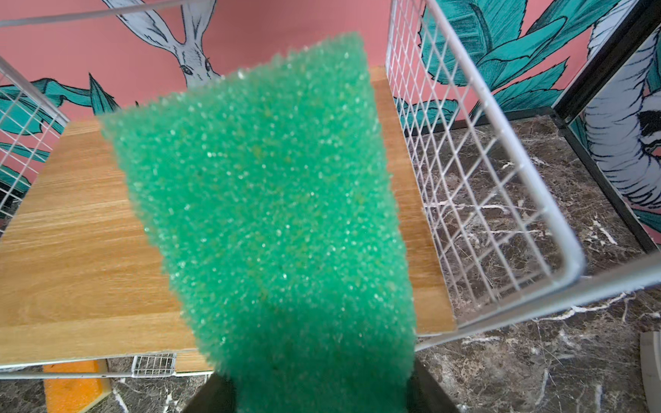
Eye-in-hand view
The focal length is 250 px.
**Question:** Work out how far the spot at pixel (320,25) is from the green sponge seen at (269,218). Round it.
**Answer:** 0.40 meters

**Question:** What depth would a depth sensor at the camera report for the spot at pixel (320,25)? Round it.
**Answer:** 0.38 meters

**Question:** What's the length of the vector from the spot at pixel (303,301) to the spot at pixel (530,70)? Round it.
**Answer:** 0.61 meters

